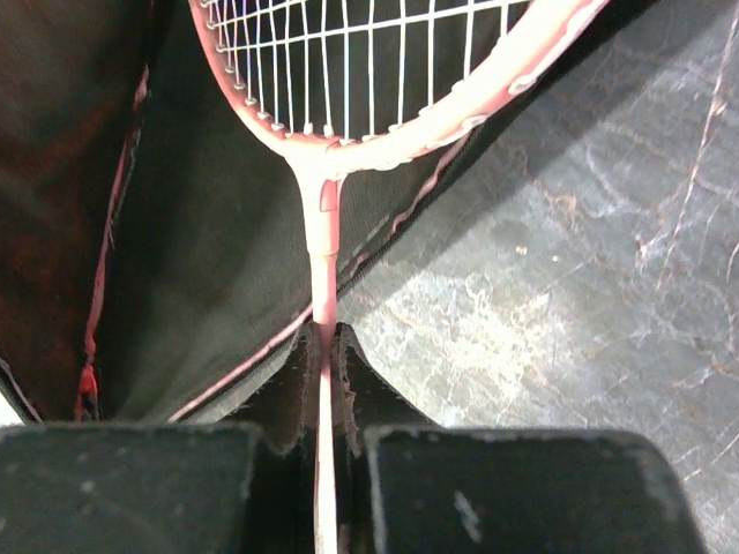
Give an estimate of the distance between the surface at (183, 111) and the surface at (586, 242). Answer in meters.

Somewhere around 0.184 m.

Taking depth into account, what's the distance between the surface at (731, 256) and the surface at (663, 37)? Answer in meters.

approx 0.067 m

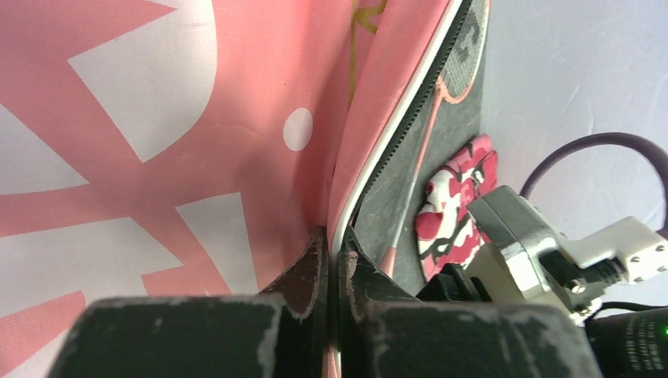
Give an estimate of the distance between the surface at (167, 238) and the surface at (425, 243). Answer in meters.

Somewhere around 0.346 m.

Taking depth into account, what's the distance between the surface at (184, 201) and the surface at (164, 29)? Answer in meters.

approx 0.079 m

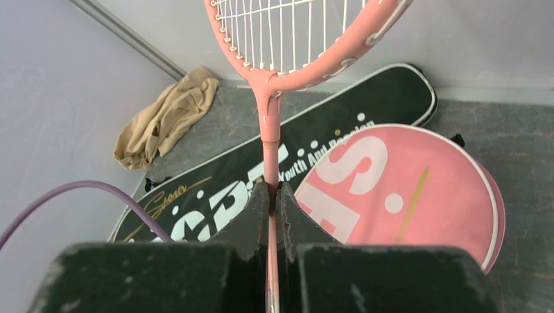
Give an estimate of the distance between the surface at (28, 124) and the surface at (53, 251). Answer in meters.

Somewhere around 0.310 m.

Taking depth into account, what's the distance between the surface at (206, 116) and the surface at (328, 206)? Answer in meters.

approx 0.434 m

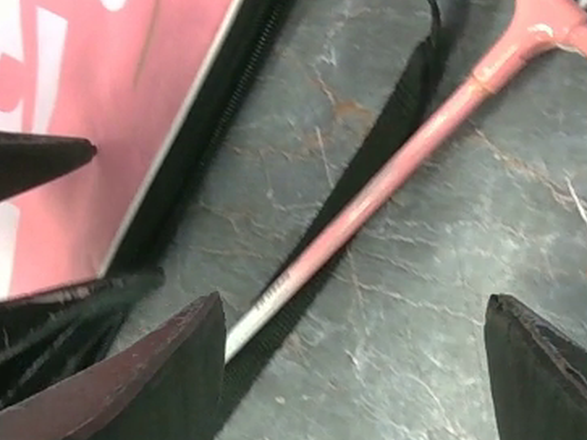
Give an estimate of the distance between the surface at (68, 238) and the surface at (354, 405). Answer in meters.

Somewhere around 0.160 m.

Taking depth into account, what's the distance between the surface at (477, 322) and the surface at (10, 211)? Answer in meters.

approx 0.237 m

